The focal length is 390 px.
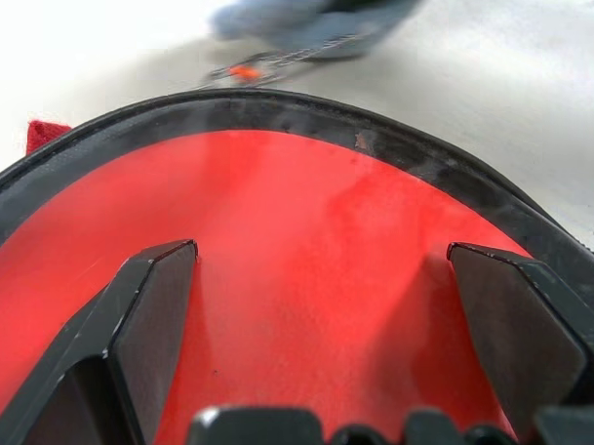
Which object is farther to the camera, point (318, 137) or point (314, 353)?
point (318, 137)

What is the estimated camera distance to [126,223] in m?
0.117

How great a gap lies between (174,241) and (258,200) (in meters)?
0.028

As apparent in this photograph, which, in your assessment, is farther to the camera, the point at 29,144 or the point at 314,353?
the point at 29,144

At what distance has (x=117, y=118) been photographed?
5.28 inches

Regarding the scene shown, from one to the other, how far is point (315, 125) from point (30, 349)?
0.361 feet

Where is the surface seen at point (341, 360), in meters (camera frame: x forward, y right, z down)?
(0.094, 0.011, 0.034)

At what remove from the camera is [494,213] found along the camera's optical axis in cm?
12.4

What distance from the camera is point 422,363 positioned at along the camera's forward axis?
0.094 m

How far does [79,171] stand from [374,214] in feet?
0.312

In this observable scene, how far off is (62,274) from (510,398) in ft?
0.375

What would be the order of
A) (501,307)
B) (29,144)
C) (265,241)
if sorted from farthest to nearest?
(29,144) > (265,241) > (501,307)

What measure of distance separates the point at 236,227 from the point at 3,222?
0.067m

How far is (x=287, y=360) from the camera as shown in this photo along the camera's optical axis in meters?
0.093

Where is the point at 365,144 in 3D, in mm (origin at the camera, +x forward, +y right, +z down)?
(139, 25, -28)

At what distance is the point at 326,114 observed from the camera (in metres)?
0.145

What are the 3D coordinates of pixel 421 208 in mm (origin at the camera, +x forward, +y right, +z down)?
(123, 40, -4)

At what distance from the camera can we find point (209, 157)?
0.133 meters

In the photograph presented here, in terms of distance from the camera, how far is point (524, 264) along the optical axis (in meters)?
0.075

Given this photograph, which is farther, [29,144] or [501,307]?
[29,144]

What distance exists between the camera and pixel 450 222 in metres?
0.120

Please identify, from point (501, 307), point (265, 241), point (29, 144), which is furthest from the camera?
point (29, 144)

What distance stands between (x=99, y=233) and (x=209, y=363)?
0.053m
